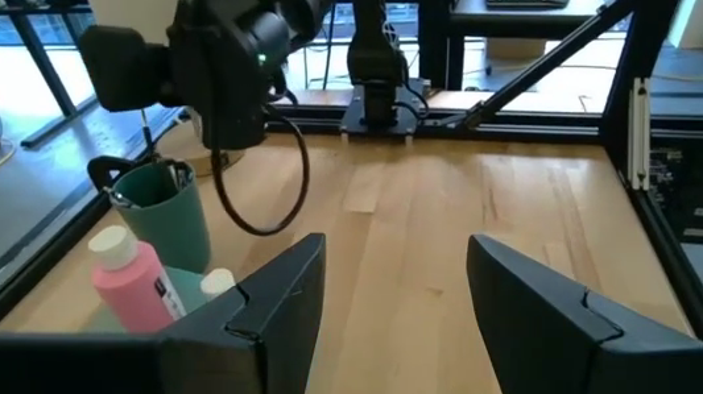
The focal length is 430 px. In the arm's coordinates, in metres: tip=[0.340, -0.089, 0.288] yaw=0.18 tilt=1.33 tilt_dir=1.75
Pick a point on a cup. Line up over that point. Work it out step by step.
Cup: pixel (160, 206)
Where the gripper would land: below the image
Gap right in the image ≈ -0.207 m
Gap up in the image ≈ 0.252 m
Image right, in the arm's axes = (cos(yaw), sin(yaw)) = (cos(0.18), sin(0.18)) = (0.984, 0.179)
Image up, in the arm's axes = (-sin(yaw), cos(yaw)) = (-0.179, 0.984)
Move = gap right × image right + gap up × image up = -0.207 × (0.984, 0.179) + 0.252 × (-0.179, 0.984) = (-0.249, 0.211) m
Goal = tip + move = (0.340, -0.089) + (-0.249, 0.211) = (0.091, 0.122) m
Length of the move = √((-0.249)² + 0.211²) = 0.326 m
Lined up to begin with (within 0.02 m)? 0.326 ≥ 0.02, so no
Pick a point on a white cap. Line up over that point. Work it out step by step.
White cap: pixel (112, 244)
Where the gripper would land: below the image
Gap right in the image ≈ -0.195 m
Gap up in the image ≈ 0.154 m
Image right, in the arm's axes = (cos(yaw), sin(yaw)) = (cos(0.18), sin(0.18)) = (0.984, 0.179)
Image up, in the arm's axes = (-sin(yaw), cos(yaw)) = (-0.179, 0.984)
Move = gap right × image right + gap up × image up = -0.195 × (0.984, 0.179) + 0.154 × (-0.179, 0.984) = (-0.219, 0.117) m
Goal = tip + move = (0.340, -0.089) + (-0.219, 0.117) = (0.121, 0.028) m
Length of the move = √((-0.219)² + 0.117²) = 0.248 m
Lined up to begin with (within 0.02 m)? 0.248 ≥ 0.02, so no
